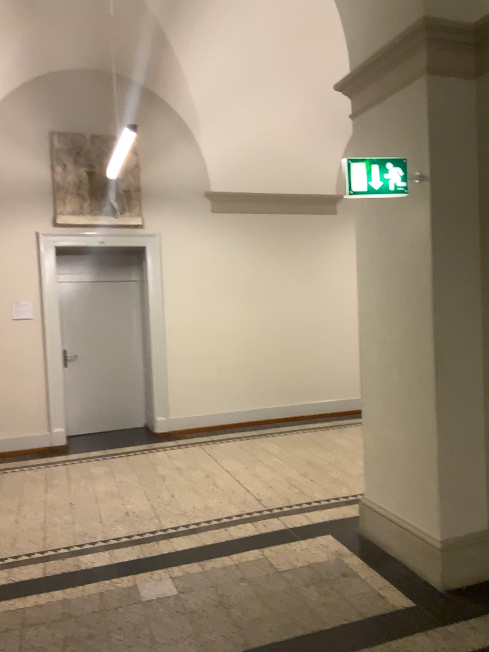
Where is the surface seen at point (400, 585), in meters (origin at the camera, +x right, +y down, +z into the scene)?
(0.86, 1.46, 2.96)

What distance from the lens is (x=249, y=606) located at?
2.80m

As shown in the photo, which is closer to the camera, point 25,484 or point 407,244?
point 407,244

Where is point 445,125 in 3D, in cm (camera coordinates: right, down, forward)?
(110, -106, 294)

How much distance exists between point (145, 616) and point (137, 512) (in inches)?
55.4

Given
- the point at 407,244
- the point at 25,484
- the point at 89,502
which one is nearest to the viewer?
the point at 407,244

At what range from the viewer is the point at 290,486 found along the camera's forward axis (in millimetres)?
4535

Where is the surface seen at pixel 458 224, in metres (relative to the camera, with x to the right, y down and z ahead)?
(1.17, -0.52, 2.94)

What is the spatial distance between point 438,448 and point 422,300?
816 mm

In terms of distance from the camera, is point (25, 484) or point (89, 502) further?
point (25, 484)

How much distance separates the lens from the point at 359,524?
3.81 metres

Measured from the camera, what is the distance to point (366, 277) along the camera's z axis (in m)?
3.56

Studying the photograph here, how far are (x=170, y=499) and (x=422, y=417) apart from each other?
222 centimetres

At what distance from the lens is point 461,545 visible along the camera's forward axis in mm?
2963

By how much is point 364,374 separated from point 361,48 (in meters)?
2.09

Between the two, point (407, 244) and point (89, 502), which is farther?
point (89, 502)

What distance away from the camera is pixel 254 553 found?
11.3 ft

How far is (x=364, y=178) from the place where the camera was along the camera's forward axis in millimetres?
2895

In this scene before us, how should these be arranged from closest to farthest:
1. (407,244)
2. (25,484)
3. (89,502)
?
1. (407,244)
2. (89,502)
3. (25,484)

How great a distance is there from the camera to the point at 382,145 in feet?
10.8

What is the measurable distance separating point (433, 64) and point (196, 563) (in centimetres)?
319

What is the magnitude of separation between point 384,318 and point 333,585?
1.57 m

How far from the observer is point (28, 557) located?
3.44 m
